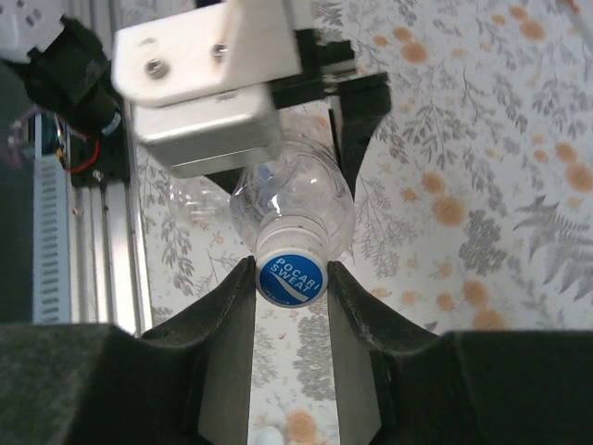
Question: The cap near [290, 281] is how far from the camera?
(a) 20.0 centimeters
(b) 11.7 centimeters
Answer: b

Question: Point [469, 19] is how far from the camera?
(a) 58.4 centimeters
(b) 123.7 centimeters
Answer: a

Question: Point [462, 161] is how far from the camera?
(a) 104.5 centimeters
(b) 71.7 centimeters
(c) 33.7 centimeters
(d) 49.1 centimeters
Answer: d

Question: Point [316, 207] is how far from the camera?
(a) 17.3 centimeters
(b) 10.8 centimeters
Answer: a

